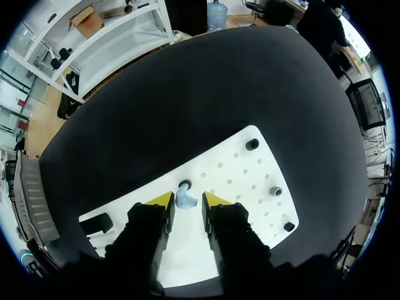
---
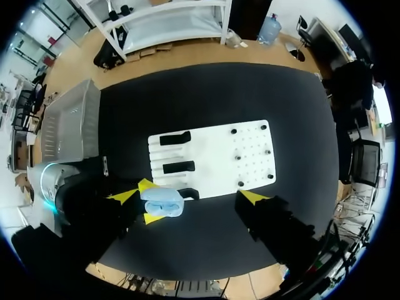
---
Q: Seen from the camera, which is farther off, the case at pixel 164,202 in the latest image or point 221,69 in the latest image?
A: point 221,69 in the latest image
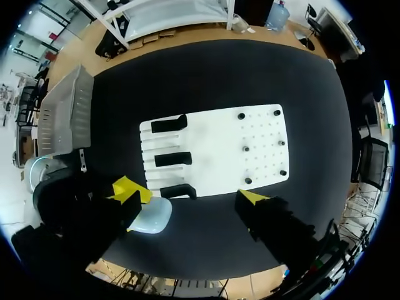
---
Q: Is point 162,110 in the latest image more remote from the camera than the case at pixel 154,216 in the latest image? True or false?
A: true
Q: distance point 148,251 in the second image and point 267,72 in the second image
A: 640 mm
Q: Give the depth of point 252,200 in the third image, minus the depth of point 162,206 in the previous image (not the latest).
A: -68 mm
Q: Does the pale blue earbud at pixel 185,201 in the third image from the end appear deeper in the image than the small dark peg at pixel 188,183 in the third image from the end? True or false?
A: false
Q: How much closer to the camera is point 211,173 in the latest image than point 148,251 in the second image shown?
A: 38 mm
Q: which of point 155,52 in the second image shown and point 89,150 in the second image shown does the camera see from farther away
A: point 155,52 in the second image shown
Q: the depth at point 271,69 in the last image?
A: 227 mm
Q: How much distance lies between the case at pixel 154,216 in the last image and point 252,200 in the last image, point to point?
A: 83 mm
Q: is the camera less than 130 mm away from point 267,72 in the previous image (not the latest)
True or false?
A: false
